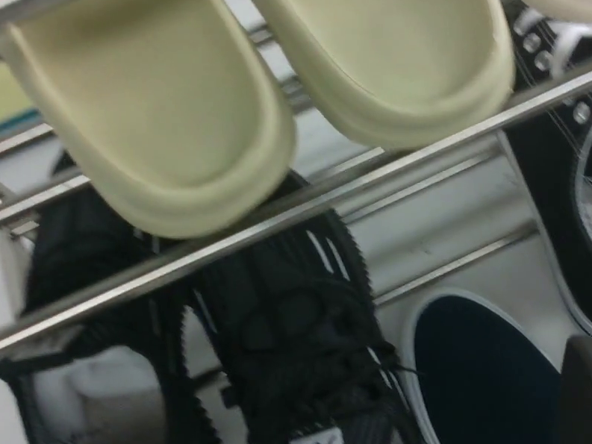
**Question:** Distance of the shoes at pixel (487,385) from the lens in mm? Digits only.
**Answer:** 386

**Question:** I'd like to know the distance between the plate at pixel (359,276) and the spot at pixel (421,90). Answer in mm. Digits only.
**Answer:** not in this picture

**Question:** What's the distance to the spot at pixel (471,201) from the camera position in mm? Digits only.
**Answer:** 469

